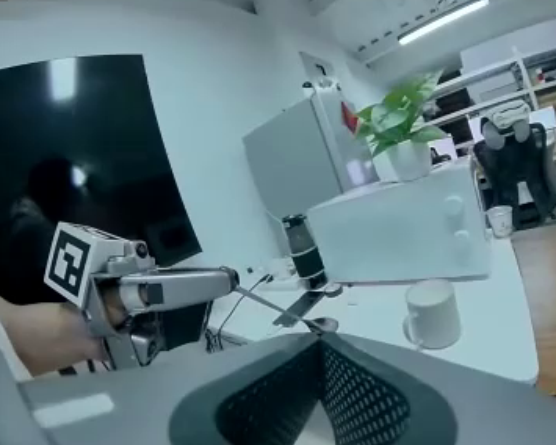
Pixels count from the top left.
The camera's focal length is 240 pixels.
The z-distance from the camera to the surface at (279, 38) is 165.4 cm.
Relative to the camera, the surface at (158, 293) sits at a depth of 21.1 cm.
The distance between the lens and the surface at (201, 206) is 118.0 cm.
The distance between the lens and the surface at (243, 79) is 146.3 cm.
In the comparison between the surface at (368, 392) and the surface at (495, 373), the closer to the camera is the surface at (368, 392).
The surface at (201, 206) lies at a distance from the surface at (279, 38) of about 152.6 cm.
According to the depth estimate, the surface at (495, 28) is 201.1 cm from the camera.
